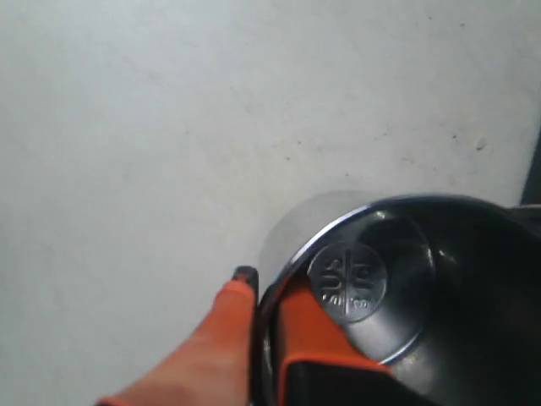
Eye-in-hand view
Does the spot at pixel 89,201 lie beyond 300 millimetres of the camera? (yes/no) no
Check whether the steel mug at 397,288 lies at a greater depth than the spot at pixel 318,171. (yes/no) no
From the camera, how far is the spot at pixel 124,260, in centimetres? 18.8 centimetres, roughly.
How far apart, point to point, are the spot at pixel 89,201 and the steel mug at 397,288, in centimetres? It's about 13.6 centimetres.
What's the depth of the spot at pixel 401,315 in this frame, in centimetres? The camera is 14.8 centimetres from the spot at pixel 401,315.
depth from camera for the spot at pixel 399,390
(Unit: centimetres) Looks like 6.3 centimetres.
